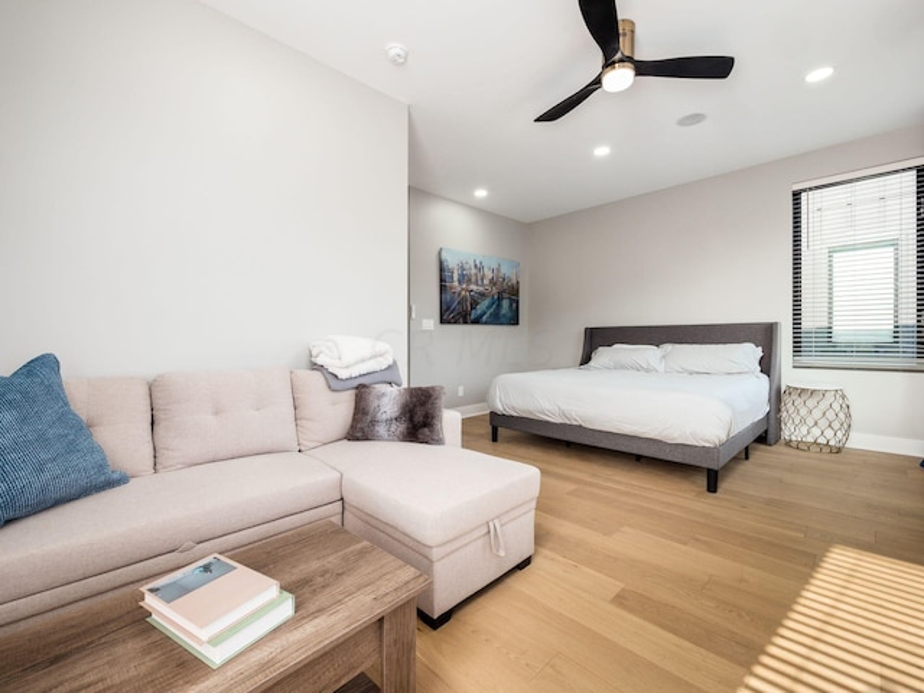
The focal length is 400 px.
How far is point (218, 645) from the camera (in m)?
0.791
